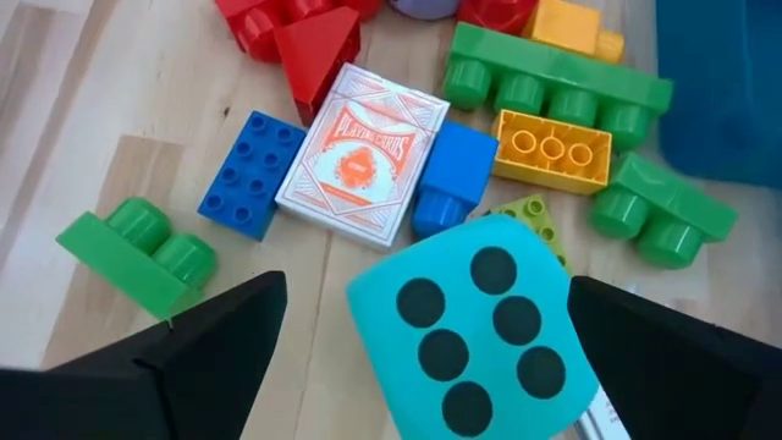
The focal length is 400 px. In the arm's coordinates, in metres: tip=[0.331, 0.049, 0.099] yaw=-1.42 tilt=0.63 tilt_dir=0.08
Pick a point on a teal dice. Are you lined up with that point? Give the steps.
Teal dice: at (472, 325)
Where the gripper would land if lowered straight down: (417, 299)
Offset right in the image ≈ 0.019 m
Offset up in the image ≈ -0.009 m
Image right, in the arm's axes = (cos(yaw), sin(yaw)) = (cos(-1.42), sin(-1.42)) = (0.150, -0.989)
Image up, in the arm's axes = (-sin(yaw), cos(yaw)) = (0.989, 0.150)
Move = offset right × image right + offset up × image up = 0.019 × (0.150, -0.989) + (-0.009) × (0.989, 0.150) = (-0.006, -0.020) m
Target = tip + move = (0.331, 0.049) + (-0.006, -0.020) = (0.325, 0.029) m
Distance to move = √((-0.006)² + (-0.020)²) = 0.021 m
Lined up (within 0.02 m)? 0.021 ≥ 0.02, so no
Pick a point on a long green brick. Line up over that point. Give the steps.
Long green brick: at (556, 87)
Where the gripper would land if lowered straight down: (417, 299)
Offset right in the image ≈ 0.088 m
Offset up in the image ≈ 0.123 m
Image right, in the arm's axes = (cos(yaw), sin(yaw)) = (cos(-1.42), sin(-1.42)) = (0.150, -0.989)
Image up, in the arm's axes = (-sin(yaw), cos(yaw)) = (0.989, 0.150)
Move = offset right × image right + offset up × image up = 0.088 × (0.150, -0.989) + 0.123 × (0.989, 0.150) = (0.135, -0.069) m
Target = tip + move = (0.331, 0.049) + (0.135, -0.069) = (0.466, -0.020) m
Distance to move = √(0.135² + (-0.069)²) = 0.152 m
Already lined up (within 0.02 m)? 0.152 ≥ 0.02, so no
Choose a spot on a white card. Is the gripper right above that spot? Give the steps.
White card: at (363, 150)
Where the gripper would land if lowered straight down: (417, 299)
Offset right in the image ≈ -0.022 m
Offset up in the image ≈ 0.084 m
Image right, in the arm's axes = (cos(yaw), sin(yaw)) = (cos(-1.42), sin(-1.42)) = (0.150, -0.989)
Image up, in the arm's axes = (-sin(yaw), cos(yaw)) = (0.989, 0.150)
Move = offset right × image right + offset up × image up = -0.022 × (0.150, -0.989) + 0.084 × (0.989, 0.150) = (0.080, 0.034) m
Target = tip + move = (0.331, 0.049) + (0.080, 0.034) = (0.411, 0.083) m
Distance to move = √(0.080² + 0.034²) = 0.087 m
Lined up (within 0.02 m)? 0.087 ≥ 0.02, so no
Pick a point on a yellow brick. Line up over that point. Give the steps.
Yellow brick: at (554, 149)
Where the gripper would land if lowered straight down: (417, 299)
Offset right in the image ≈ 0.085 m
Offset up in the image ≈ 0.087 m
Image right, in the arm's axes = (cos(yaw), sin(yaw)) = (cos(-1.42), sin(-1.42)) = (0.150, -0.989)
Image up, in the arm's axes = (-sin(yaw), cos(yaw)) = (0.989, 0.150)
Move = offset right × image right + offset up × image up = 0.085 × (0.150, -0.989) + 0.087 × (0.989, 0.150) = (0.099, -0.071) m
Target = tip + move = (0.331, 0.049) + (0.099, -0.071) = (0.430, -0.022) m
Distance to move = √(0.099² + (-0.071)²) = 0.122 m
Already lined up (within 0.02 m)? 0.122 ≥ 0.02, so no
